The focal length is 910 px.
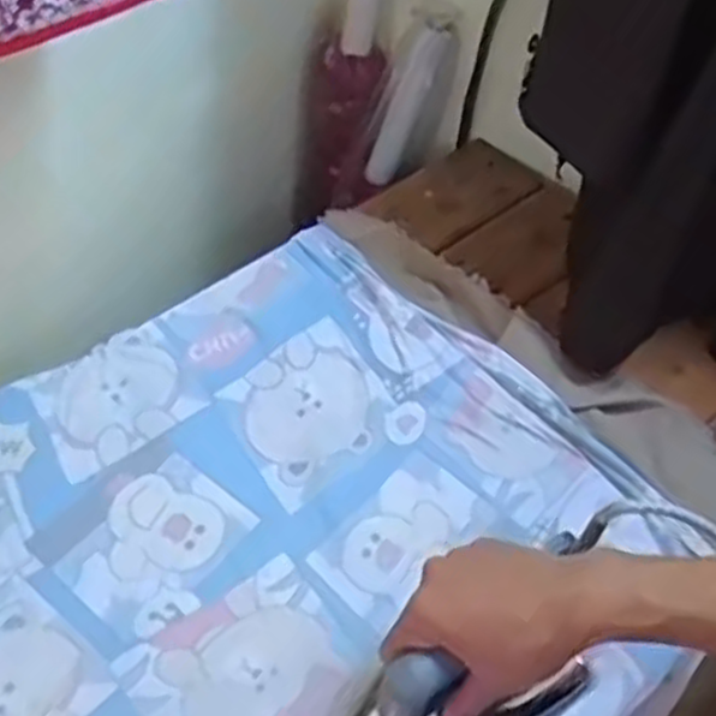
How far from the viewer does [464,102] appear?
929 mm

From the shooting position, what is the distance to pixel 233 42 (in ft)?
3.02

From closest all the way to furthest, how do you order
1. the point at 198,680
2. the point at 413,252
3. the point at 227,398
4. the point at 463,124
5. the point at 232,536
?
the point at 198,680
the point at 232,536
the point at 227,398
the point at 413,252
the point at 463,124

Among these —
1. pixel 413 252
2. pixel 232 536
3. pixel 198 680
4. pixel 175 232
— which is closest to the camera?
pixel 198 680

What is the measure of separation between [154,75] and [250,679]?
614mm

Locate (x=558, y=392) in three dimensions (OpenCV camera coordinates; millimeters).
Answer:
(167, 28, 762)

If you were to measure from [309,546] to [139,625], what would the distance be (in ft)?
0.43

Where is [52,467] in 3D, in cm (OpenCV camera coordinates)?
(-23.4, 8.4, 70.6)

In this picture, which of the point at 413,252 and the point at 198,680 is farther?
the point at 413,252

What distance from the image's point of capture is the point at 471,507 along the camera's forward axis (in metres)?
0.70

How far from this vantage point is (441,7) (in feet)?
2.88

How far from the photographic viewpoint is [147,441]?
2.377 ft

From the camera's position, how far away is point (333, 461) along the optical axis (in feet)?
2.36

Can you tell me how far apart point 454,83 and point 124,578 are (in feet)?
1.88

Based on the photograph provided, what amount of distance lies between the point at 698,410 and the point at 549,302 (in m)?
0.17

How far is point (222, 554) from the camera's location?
0.67 metres

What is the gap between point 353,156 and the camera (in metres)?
1.01

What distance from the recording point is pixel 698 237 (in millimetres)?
704

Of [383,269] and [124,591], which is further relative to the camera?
[383,269]

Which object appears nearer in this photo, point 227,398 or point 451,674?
point 451,674

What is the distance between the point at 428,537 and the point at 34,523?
0.957 ft

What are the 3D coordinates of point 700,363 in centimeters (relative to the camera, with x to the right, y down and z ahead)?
(29.6, 0.5, 78.6)

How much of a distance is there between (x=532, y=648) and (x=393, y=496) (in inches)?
8.48
